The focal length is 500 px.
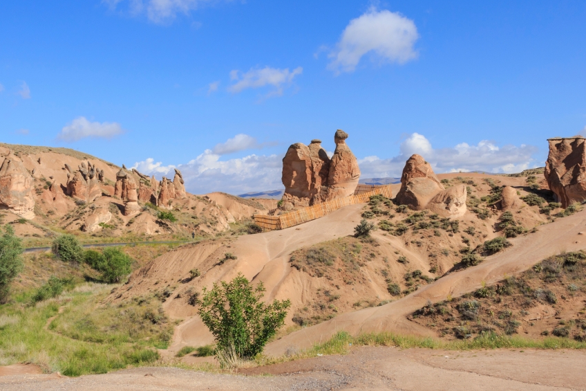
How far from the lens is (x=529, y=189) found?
36.3 meters

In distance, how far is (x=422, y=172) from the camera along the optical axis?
120ft

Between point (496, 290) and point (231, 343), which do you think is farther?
point (496, 290)

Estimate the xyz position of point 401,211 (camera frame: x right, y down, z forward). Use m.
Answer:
(7.45, 1.09, 34.05)

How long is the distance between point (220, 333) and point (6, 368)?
6441 millimetres

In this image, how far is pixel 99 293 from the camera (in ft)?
116

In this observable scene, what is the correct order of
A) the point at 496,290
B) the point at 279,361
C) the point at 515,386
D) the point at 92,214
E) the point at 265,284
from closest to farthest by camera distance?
the point at 515,386
the point at 279,361
the point at 496,290
the point at 265,284
the point at 92,214

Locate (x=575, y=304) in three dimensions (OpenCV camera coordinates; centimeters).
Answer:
(947, 363, 1651)

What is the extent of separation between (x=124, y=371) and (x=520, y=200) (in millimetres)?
28072

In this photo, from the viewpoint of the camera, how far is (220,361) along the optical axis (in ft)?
49.7

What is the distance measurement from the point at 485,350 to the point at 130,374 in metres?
9.81

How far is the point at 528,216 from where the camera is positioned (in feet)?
103

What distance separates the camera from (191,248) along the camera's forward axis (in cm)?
3392

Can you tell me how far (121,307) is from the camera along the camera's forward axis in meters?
29.2

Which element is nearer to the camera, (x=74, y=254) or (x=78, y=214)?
(x=74, y=254)

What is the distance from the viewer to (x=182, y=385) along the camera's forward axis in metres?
10.2

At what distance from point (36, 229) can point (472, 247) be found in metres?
46.5

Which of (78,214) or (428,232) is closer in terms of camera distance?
(428,232)

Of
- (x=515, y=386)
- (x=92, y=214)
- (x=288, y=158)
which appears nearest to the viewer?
(x=515, y=386)

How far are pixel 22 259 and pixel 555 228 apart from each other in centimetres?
3160

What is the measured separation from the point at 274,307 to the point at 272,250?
49.7ft

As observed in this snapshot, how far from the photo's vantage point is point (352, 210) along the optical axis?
3491 cm

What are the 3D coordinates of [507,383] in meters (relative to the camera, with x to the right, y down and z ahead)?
(4.44, 3.88, 10.31)
